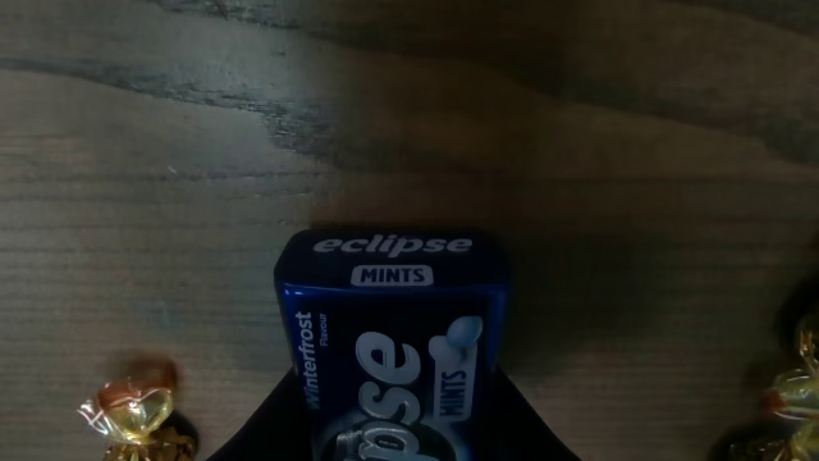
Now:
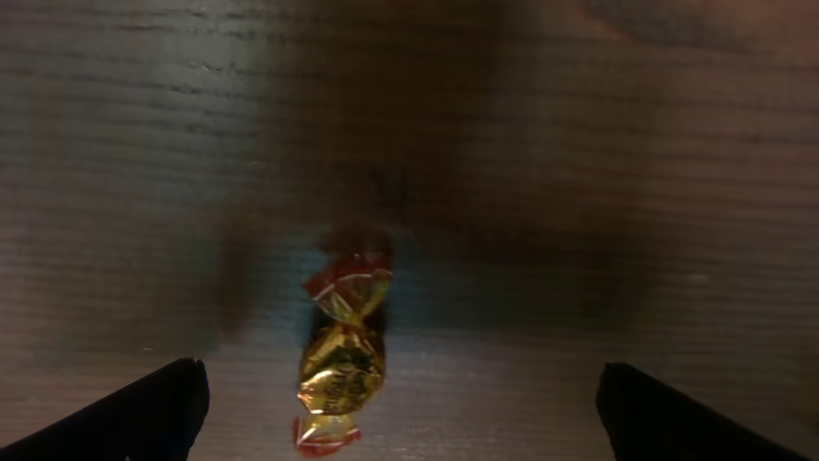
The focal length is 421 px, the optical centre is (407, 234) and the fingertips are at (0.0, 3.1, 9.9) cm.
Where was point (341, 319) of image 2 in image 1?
[119, 440]
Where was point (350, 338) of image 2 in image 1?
[128, 458]
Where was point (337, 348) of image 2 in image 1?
out of view
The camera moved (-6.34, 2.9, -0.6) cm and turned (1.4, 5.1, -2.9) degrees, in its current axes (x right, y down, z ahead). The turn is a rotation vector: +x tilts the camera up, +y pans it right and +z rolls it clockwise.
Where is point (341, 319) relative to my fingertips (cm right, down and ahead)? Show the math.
Same point in image 1: (119, 440)
Lens distortion: small
Without the rotation = (119, 440) rotated by (-1.4, -5.1, 2.9) degrees = (45, 451)
Shift in x = 45 − 341 = -296 px
Pixels from centre = 45 − 407 = -362 px
Depth = (focal length × move right − pixels from centre × move ahead) / shift = (421 × (-6.34) − (-362) × (-0.6)) / (-296) = (-2669.14 − 217.2) / (-296) = -2886.34 / (-296) = 9.8 cm
Right of the camera = (x − centre x) × depth / focal length = (341 − 407) × 9.8 / 421 = -1.5 cm
Down from the camera = (y − centre y) × depth / focal length = (319 − 234) × 9.8 / 421 = 2.0 cm
From the fingertips = (right, down, depth) − fingertips = (-1.5, 2.0, 9.8) − (0.0, 3.1, 9.9) = (-1.5, -1.1, -0.1) cm
Would the fingertips close on that exact spot? maybe
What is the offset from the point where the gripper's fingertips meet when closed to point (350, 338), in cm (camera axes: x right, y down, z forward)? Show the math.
Same point in image 1: (128, 458)
Lens distortion: small
Without the rotation = (128, 458) rotated by (-1.4, -5.1, 2.9) degrees = (54, 471)
Shift in x = 54 − 350 = -296 px
Pixels from centre = 54 − 407 = -353 px
Depth = (focal length × move right − pixels from centre × move ahead) / shift = (421 × (-6.34) − (-353) × (-0.6)) / (-296) = (-2669.14 − 211.8) / (-296) = -2880.94 / (-296) = 9.7 cm
Right of the camera = (x − centre x) × depth / focal length = (350 − 407) × 9.7 / 421 = -1.3 cm
Down from the camera = (y − centre y) × depth / focal length = (338 − 234) × 9.7 / 421 = 2.4 cm
From the fingertips = (right, down, depth) − fingertips = (-1.3, 2.4, 9.7) − (0.0, 3.1, 9.9) = (-1.3, -0.7, -0.2) cm
Would the fingertips close on that exact spot? yes
